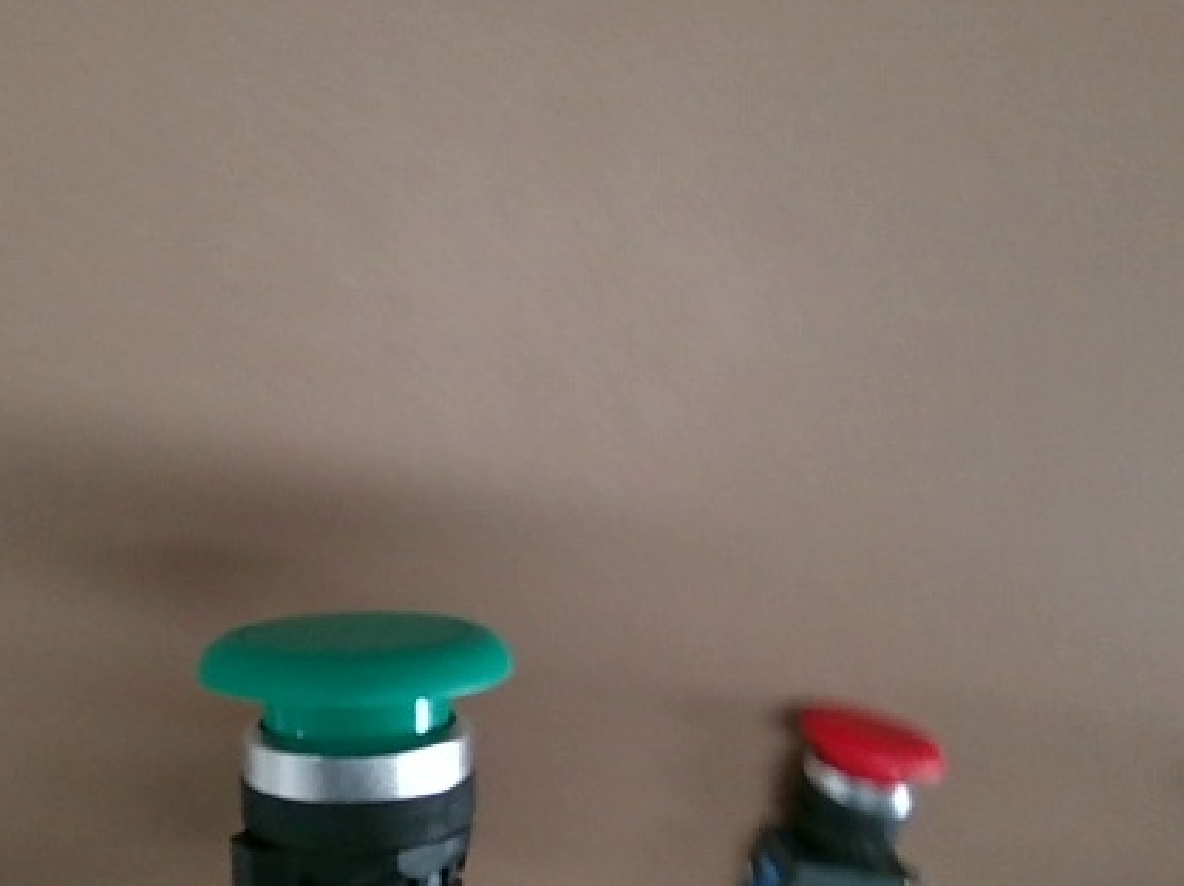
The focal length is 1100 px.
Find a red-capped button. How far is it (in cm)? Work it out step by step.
Position in the image: (845, 847)
Opposite edges: (757, 834), (909, 880)
Span in the image = sqrt((909 - 757)^2 + (880 - 834)^2) = 159 px
Actual span ≈ 4.1 cm
Depth = focal length * actual span / span in the image = 1100 * 4.1 / 159 = 28.4 cm
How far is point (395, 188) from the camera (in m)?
0.284
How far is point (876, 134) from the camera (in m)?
0.289
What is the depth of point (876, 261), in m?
0.294
